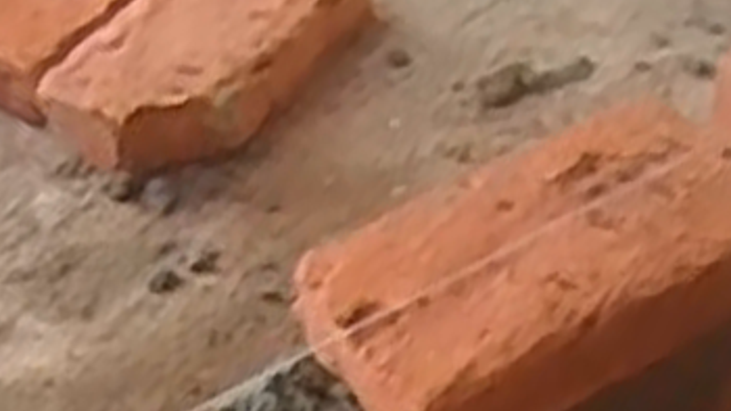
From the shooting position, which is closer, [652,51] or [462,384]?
[462,384]

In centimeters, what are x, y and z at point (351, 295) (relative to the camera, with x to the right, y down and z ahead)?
(-0.5, 3.6, 63.0)

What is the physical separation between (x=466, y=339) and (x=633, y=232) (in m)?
0.09

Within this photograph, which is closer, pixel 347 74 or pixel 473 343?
pixel 473 343

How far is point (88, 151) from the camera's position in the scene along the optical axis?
91.7 cm

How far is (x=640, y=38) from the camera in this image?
3.158ft

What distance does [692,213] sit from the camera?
64.3cm

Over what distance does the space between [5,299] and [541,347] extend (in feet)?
1.22

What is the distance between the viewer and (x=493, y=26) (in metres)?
0.98

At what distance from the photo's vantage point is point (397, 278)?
631mm

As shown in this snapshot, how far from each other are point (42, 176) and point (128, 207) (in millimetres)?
63

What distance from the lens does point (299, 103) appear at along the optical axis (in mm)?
956

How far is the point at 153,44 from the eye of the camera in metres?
0.92

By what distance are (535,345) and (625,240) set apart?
0.222ft

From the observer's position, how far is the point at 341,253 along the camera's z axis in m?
0.65

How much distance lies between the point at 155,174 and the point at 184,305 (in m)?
0.10

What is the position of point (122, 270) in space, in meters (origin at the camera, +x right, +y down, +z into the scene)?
(-0.132, 0.035, 0.868)

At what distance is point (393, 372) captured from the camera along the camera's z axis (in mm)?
595

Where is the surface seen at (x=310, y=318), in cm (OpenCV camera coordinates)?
(-2.2, 4.6, 64.1)

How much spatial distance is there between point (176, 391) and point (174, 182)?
15.9 centimetres
